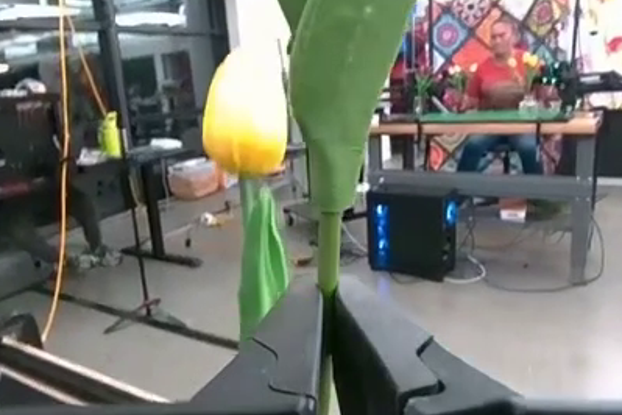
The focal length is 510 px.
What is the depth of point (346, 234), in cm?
364.6
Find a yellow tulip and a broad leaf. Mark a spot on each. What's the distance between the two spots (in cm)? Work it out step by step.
Yellow tulip: at (243, 125), depth: about 17.0 cm
Broad leaf: at (351, 25), depth: about 8.6 cm
Difference in the image plane: about 2.6 cm
Depth difference = 17.0 - 8.6 = 8.4 cm
Straight-line distance = sqrt(difference in the image plane^2 + depth difference^2) = sqrt(2.6^2 + 8.4^2) = 8.8 cm
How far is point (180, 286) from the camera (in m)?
3.124
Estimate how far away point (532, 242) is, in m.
3.337
